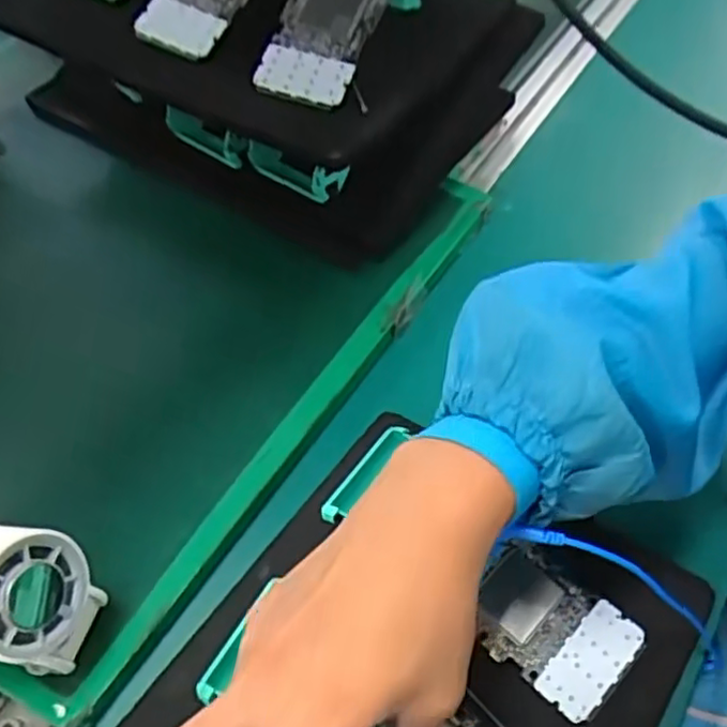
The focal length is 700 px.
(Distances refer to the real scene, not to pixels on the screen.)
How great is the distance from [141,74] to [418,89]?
0.204 metres

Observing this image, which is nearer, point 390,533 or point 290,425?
point 390,533

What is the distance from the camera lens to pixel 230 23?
0.565 m

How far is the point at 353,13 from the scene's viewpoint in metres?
0.537

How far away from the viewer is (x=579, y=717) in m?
0.346

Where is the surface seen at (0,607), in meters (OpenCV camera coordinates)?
(-0.159, 0.112, 0.337)

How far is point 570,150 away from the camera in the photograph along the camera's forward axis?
758mm

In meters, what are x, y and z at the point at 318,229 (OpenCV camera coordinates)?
(-0.028, -0.097, 0.567)

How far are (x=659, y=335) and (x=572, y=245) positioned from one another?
0.673 metres

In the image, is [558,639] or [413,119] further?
[413,119]

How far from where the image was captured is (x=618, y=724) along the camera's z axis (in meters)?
0.346

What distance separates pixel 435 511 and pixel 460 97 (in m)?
0.493

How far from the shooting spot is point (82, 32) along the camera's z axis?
58.4 centimetres

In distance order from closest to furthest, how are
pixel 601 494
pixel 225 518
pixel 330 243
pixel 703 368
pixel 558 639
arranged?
pixel 601 494 < pixel 703 368 < pixel 558 639 < pixel 225 518 < pixel 330 243

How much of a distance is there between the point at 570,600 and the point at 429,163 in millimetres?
384

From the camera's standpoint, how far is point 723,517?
41.9 cm

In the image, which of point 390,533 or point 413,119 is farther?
point 413,119

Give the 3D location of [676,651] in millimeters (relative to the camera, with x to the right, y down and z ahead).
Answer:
(179, 165, 361)

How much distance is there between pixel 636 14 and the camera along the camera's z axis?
0.945 metres

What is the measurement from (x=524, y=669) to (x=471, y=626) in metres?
0.156

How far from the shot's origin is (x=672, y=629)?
366 mm

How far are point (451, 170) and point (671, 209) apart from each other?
43.9 cm

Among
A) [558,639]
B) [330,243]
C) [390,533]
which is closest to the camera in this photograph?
[390,533]
